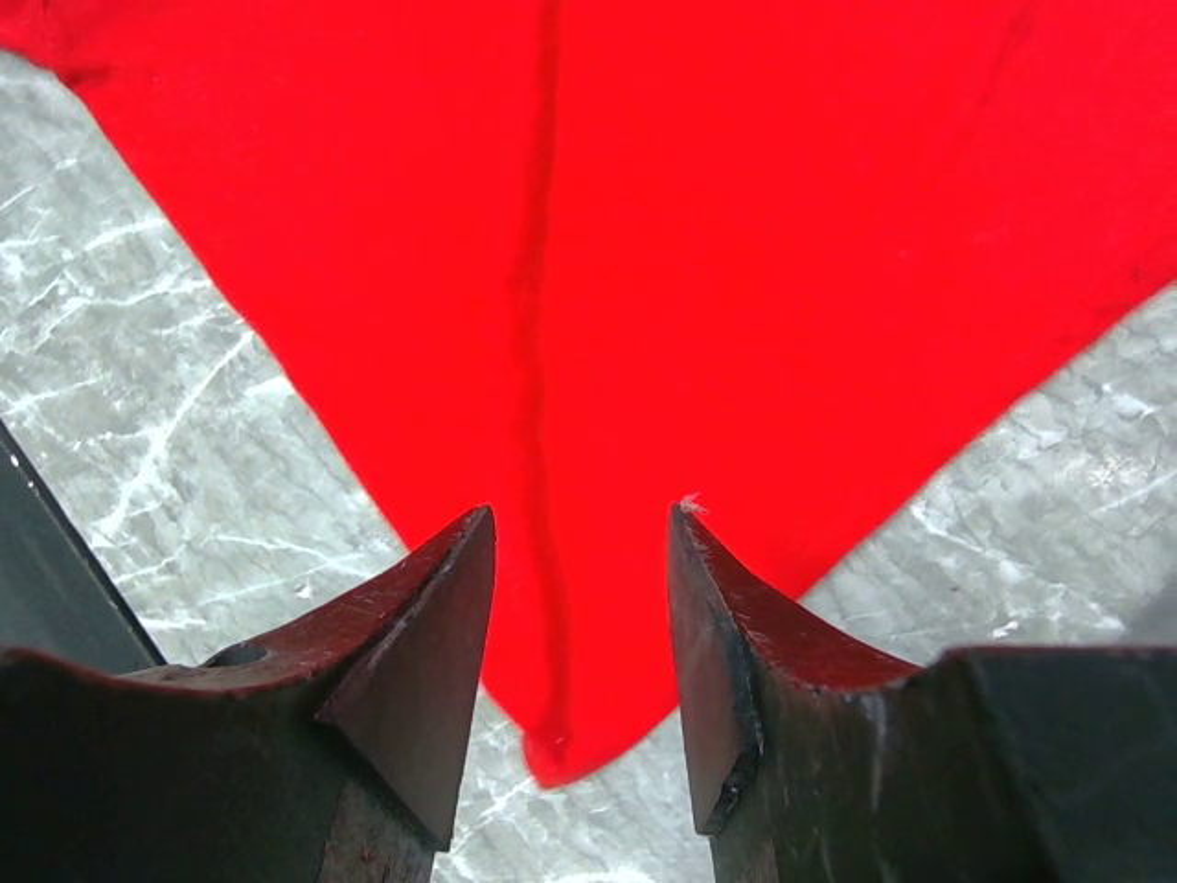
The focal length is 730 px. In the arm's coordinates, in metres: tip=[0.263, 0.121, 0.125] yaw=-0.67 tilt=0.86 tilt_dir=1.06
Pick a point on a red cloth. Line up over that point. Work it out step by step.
Red cloth: at (594, 262)
Spot straight below the gripper: (649, 479)
Offset right in the picture ≈ -0.020 m
Offset up in the picture ≈ 0.078 m
Picture right, in the arm's axes = (cos(yaw), sin(yaw)) = (cos(-0.67), sin(-0.67)) = (0.784, -0.621)
Picture up, in the arm's axes = (-sin(yaw), cos(yaw)) = (0.621, 0.784)
Move = offset right × picture right + offset up × picture up = -0.020 × (0.784, -0.621) + 0.078 × (0.621, 0.784) = (0.033, 0.074) m
Goal = tip + move = (0.263, 0.121) + (0.033, 0.074) = (0.296, 0.195) m
Distance to move = √(0.033² + 0.074²) = 0.081 m
Lined up before moving (within 0.02 m)? 0.081 ≥ 0.02, so no
